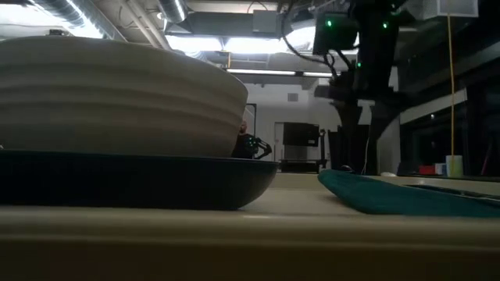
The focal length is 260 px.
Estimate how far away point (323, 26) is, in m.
0.404
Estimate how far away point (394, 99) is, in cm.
44.8
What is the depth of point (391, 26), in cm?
38.9
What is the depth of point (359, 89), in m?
0.421
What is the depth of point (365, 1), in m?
0.389
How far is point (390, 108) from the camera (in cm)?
43.3
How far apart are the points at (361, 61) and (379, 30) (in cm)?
5.0
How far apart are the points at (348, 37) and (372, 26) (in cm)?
3.9
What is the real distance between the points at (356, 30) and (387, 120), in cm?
15.7
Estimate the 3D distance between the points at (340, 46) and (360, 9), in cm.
6.2
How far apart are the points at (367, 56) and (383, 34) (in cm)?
3.7
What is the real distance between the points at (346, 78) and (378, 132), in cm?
11.0
